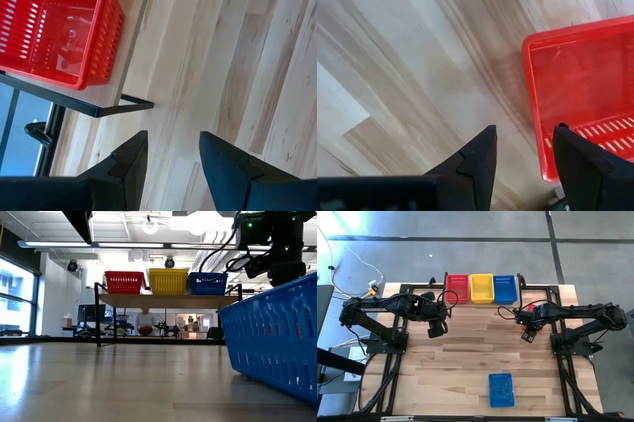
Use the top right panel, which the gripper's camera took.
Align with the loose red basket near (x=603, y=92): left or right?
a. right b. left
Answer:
a
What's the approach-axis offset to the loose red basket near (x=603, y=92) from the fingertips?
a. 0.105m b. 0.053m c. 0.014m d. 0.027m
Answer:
a
